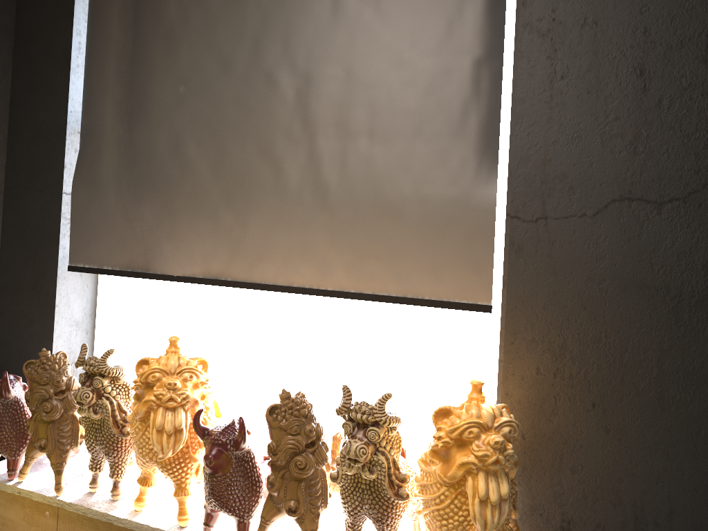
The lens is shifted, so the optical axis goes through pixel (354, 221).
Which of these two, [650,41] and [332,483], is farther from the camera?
[332,483]

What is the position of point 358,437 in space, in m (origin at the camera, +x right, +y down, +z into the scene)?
(0.01, 0.64, 1.82)

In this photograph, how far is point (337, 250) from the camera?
8.49 ft

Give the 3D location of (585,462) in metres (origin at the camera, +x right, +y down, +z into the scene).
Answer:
(0.75, 0.78, 1.99)

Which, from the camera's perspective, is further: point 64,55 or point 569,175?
point 64,55

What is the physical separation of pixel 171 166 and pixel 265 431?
1.37 metres

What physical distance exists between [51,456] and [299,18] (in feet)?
6.70

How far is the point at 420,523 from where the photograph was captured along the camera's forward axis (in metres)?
2.22

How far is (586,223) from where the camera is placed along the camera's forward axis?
79.3 inches

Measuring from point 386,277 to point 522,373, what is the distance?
0.68 m

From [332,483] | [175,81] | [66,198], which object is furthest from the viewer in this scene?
[66,198]

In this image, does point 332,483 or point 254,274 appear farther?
point 254,274

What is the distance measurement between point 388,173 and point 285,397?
1003mm

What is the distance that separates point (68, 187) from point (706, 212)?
2929 millimetres

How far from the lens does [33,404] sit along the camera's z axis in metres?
2.30

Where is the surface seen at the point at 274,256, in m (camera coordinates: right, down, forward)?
(-0.35, 0.16, 2.70)

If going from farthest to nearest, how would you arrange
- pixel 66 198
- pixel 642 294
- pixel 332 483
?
pixel 66 198
pixel 332 483
pixel 642 294

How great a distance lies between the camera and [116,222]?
3.05m

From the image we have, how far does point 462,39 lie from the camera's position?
242 centimetres

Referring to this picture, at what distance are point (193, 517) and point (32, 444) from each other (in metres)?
0.72

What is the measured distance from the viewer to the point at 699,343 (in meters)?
1.88

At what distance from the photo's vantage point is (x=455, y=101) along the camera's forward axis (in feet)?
7.95

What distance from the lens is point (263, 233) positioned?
273 cm
